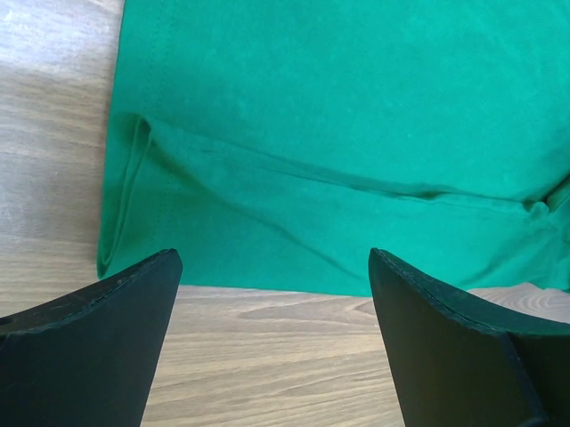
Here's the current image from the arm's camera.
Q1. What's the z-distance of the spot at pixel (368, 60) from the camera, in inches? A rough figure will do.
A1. 8 in

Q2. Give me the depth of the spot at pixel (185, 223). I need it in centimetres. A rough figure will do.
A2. 18 cm

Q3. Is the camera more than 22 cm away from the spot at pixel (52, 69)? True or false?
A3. False

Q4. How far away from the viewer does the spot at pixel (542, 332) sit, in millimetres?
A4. 54 mm

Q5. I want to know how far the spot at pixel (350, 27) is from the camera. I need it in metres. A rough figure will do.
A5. 0.19 m

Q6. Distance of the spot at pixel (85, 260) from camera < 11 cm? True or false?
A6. False

